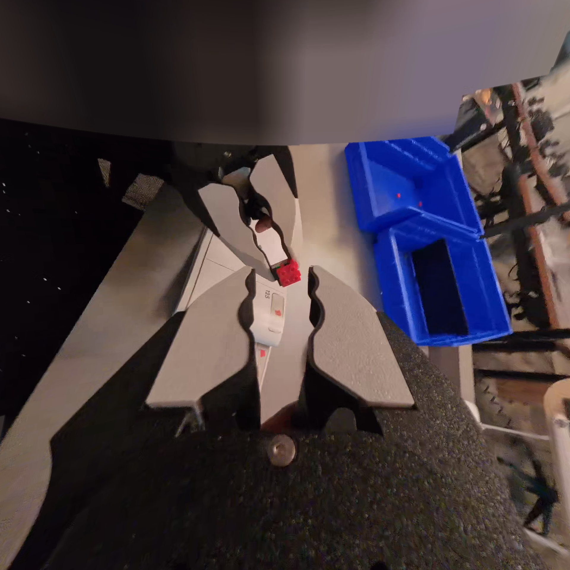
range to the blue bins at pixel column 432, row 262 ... 49.6 centimeters
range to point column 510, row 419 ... 218.6 centimeters
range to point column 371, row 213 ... 40.8 centimeters
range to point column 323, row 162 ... 45.1 centimeters
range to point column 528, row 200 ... 158.2 centimeters
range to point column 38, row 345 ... 19.9 centimeters
